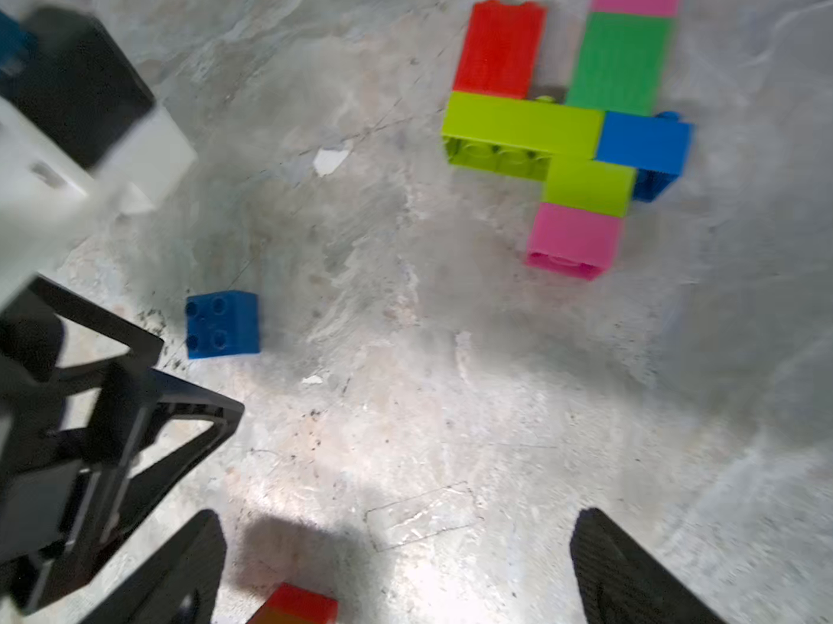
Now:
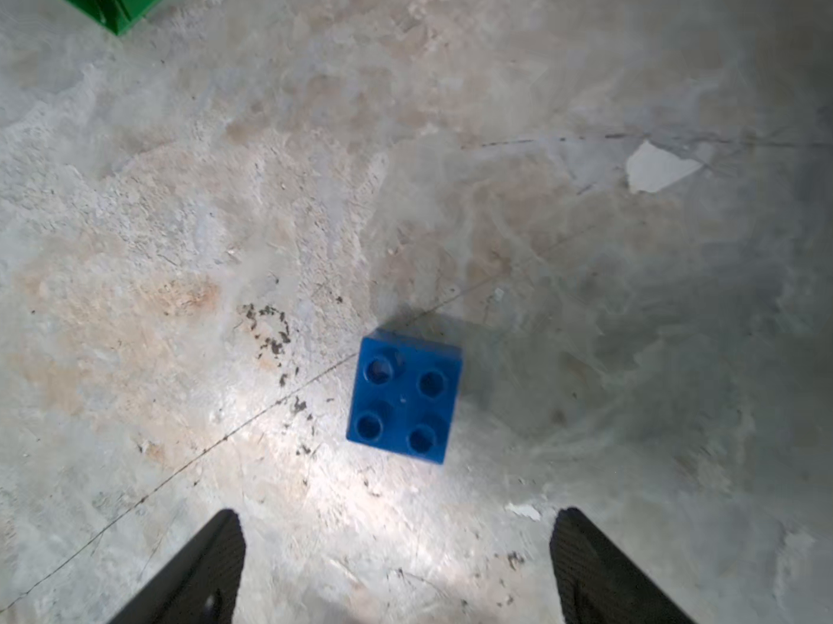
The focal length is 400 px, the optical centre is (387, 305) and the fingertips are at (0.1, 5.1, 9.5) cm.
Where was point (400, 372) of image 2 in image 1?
[204, 306]
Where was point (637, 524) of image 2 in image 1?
[375, 363]
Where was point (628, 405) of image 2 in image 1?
[350, 292]
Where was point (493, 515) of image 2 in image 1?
[296, 390]
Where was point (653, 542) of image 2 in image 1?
[386, 370]
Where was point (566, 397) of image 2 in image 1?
[317, 300]
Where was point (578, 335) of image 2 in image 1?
[314, 262]
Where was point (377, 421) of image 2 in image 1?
[196, 337]
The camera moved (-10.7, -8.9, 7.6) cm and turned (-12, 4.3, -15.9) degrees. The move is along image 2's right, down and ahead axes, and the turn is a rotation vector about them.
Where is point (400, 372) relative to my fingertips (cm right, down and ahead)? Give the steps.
In image 1: (204, 306)
Lens distortion: small
Without the rotation = (204, 306) rotated by (12, -4.3, 15.9) degrees = (179, 161)
Disparity in x = 179 − 400 = -221 px
Pixels from centre = 179 − 387 = -208 px
Depth = (focal length × move right − pixels from centre × move ahead) ÷ disparity = (400 × (-10.7) − (-208) × 7.6) ÷ (-221) = (-4280 − (-1580.8)) ÷ (-221) = -2699.2 ÷ (-221) = 12.2 cm
Right of the camera = (x − centre x) × depth ÷ focal length = (400 − 387) × 12.2 ÷ 400 = 0.4 cm
Down from the camera = (y − centre y) × depth ÷ focal length = (372 − 305) × 12.2 ÷ 400 = 2.0 cm
From the fingertips = (right, down, depth) − fingertips = (0.4, 2.0, 12.2) − (0.1, 5.1, 9.5) = (0.3, -3.1, 2.7) cm
Would the fingertips close on that exact spot? no
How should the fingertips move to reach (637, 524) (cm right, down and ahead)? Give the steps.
In image 1: (375, 363)
Lens distortion: small
Without the rotation = (375, 363) rotated by (12, -4.3, 15.9) degrees = (341, 270)
Disparity in x = 341 − 637 = -296 px
Pixels from centre = 341 − 387 = -46 px
Depth = (focal length × move right − pixels from centre × move ahead) ÷ disparity = (400 × (-10.7) − (-46) × 7.6) ÷ (-296) = (-4280 − (-349.6)) ÷ (-296) = -3930.4 ÷ (-296) = 13.3 cm
Right of the camera ≈ 8.3 cm
Down from the camera ≈ 6.8 cm
From the fingertips = (right, down, depth) − fingertips = (8.3, 6.8, 13.3) − (0.1, 5.1, 9.5) = (8.2, 1.7, 3.8) cm
Would the fingertips close on that exact spot? no
